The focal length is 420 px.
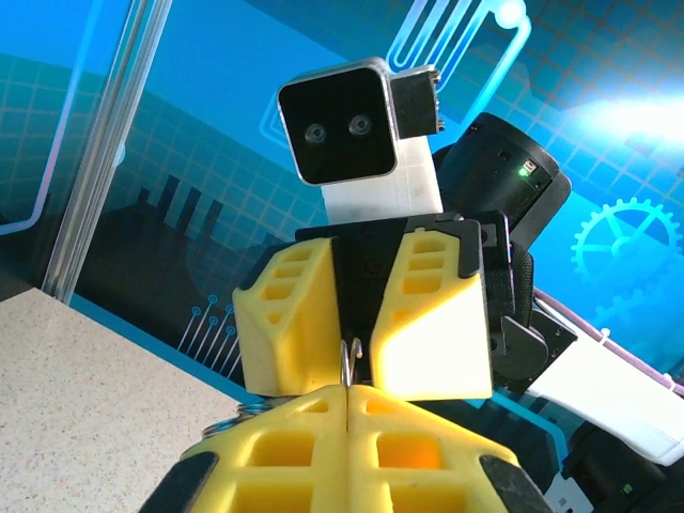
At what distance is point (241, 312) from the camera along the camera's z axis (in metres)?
0.12

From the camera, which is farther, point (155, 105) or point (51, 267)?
point (51, 267)

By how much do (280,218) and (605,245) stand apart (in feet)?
1.70

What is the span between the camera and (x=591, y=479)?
1.240ft

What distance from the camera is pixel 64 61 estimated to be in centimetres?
55.4

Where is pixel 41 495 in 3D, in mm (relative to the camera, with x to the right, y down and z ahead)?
(-349, 278, 479)

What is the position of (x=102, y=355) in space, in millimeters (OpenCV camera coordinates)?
(-402, 167, 691)

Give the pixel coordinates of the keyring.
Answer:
[350,361]

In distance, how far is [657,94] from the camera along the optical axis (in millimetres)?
569

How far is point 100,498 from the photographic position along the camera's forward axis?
50.5 centimetres

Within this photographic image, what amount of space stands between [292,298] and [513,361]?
17.2cm

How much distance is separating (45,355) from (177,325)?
0.21m

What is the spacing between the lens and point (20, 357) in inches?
24.15

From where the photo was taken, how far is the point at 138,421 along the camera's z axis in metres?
0.62

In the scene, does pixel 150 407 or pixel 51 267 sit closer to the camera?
pixel 150 407

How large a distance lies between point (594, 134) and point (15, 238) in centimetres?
88.9

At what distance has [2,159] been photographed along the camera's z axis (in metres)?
0.55

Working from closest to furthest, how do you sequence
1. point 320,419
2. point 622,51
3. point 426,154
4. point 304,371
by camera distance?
point 320,419 → point 304,371 → point 426,154 → point 622,51
